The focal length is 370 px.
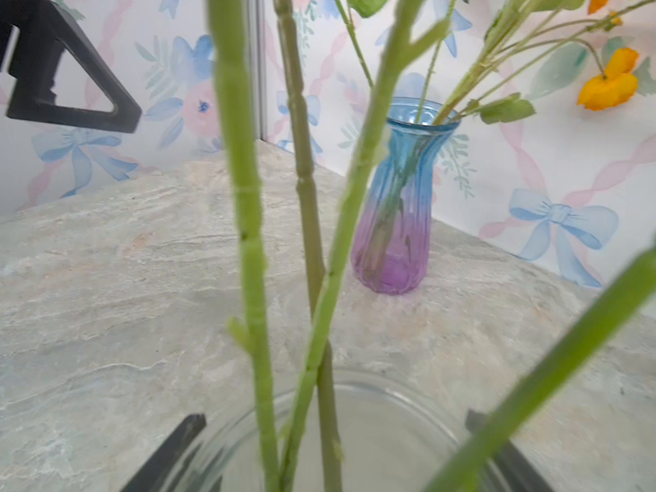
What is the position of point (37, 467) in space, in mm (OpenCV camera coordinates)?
(-235, 167, 313)

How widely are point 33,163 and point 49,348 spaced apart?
1.264ft

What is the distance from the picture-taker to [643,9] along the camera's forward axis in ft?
1.342

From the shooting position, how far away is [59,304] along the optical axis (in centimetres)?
44.9

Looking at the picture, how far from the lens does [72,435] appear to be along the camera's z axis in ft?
1.095

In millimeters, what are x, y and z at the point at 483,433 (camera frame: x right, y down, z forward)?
(36, 41, 87)

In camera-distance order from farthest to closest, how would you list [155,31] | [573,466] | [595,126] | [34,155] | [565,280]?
1. [155,31]
2. [34,155]
3. [565,280]
4. [595,126]
5. [573,466]

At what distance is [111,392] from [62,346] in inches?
3.51

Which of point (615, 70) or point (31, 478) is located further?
point (615, 70)

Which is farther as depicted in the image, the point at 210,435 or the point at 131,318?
the point at 131,318

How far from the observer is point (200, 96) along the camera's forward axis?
31.68 inches

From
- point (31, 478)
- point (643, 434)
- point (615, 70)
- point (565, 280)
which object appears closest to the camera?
point (31, 478)

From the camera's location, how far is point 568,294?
1.706 ft

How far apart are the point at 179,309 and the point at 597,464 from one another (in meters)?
0.455

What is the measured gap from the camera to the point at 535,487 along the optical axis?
0.069 meters

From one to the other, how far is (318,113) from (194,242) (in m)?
0.400

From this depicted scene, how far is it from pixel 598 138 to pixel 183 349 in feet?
1.905

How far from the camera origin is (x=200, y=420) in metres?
0.120

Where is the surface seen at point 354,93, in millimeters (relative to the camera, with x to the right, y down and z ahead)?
(51, -286, 716)

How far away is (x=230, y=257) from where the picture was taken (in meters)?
0.538

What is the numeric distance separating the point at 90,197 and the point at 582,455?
76.0cm

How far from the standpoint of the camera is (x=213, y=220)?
0.610 m

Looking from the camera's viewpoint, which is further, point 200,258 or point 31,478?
point 200,258
